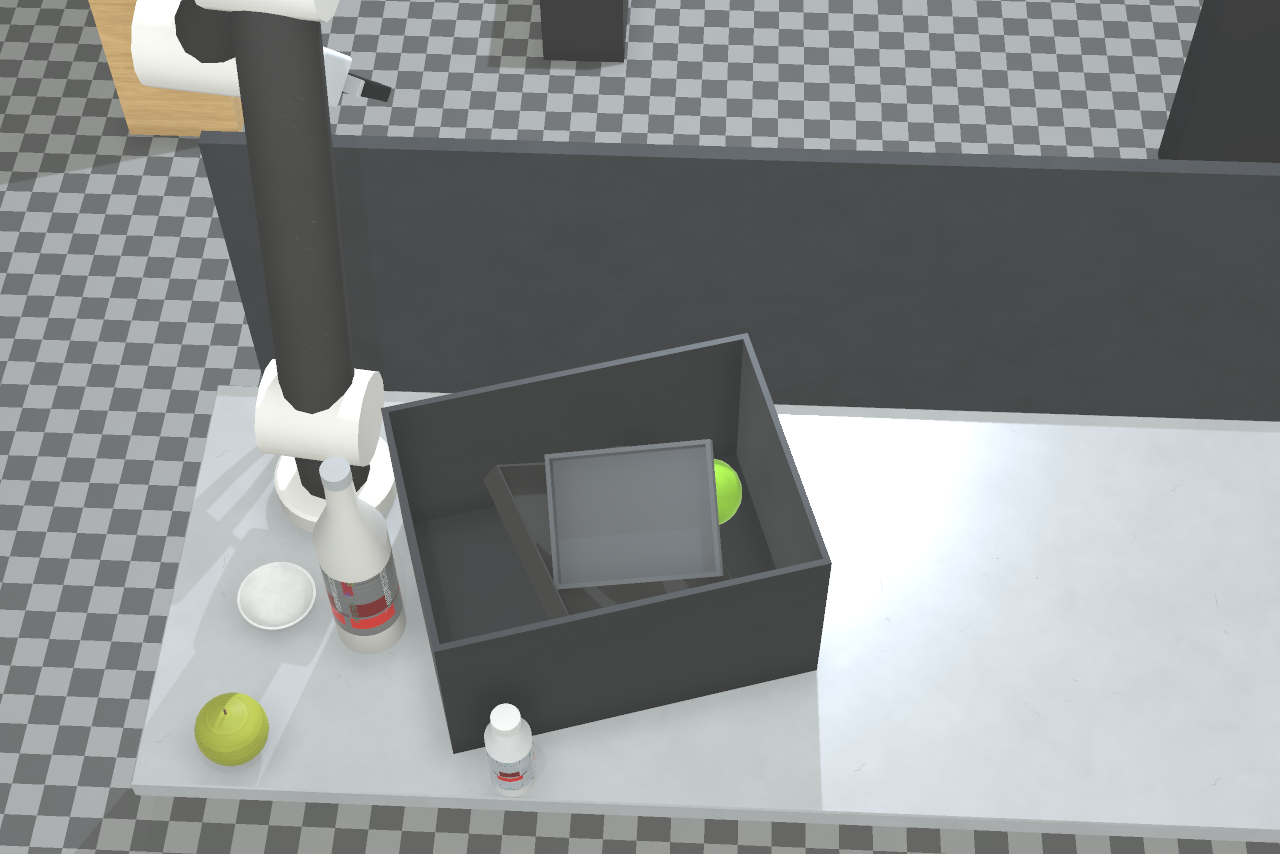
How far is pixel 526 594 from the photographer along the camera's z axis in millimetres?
2142

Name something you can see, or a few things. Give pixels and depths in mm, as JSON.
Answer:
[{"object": "bowl", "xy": [276, 595], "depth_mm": 2142}, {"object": "tray", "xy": [633, 514], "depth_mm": 1968}]

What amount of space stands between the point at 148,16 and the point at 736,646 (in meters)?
0.861

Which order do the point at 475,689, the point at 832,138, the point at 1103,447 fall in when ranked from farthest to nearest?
the point at 832,138
the point at 1103,447
the point at 475,689

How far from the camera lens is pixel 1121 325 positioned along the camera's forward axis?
7.939ft

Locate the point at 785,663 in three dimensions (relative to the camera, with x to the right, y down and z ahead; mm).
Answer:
(155, 252, 2057)

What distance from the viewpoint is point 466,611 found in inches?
83.85

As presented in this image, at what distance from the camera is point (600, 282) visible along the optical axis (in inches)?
94.51

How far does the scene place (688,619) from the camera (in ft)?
6.324

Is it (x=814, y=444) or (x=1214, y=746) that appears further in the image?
(x=814, y=444)

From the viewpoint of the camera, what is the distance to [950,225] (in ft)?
7.494

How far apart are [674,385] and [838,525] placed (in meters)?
0.260

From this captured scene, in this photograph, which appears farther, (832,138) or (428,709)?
(832,138)

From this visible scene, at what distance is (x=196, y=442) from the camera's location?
315.6 centimetres

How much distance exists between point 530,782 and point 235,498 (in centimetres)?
50.6

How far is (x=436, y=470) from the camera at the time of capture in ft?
6.976

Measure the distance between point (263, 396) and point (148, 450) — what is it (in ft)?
3.790

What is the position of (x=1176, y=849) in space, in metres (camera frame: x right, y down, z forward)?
(0.759, 0.598, 2.732)
